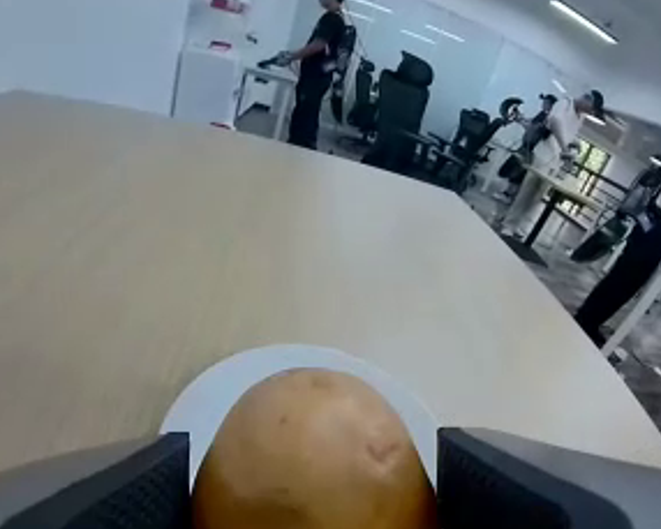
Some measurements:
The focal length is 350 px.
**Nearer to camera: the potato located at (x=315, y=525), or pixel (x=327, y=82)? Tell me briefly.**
The potato located at (x=315, y=525), it seems.

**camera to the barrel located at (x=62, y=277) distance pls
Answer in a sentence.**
I'd need a view that shows the barrel, and this one doesn't.

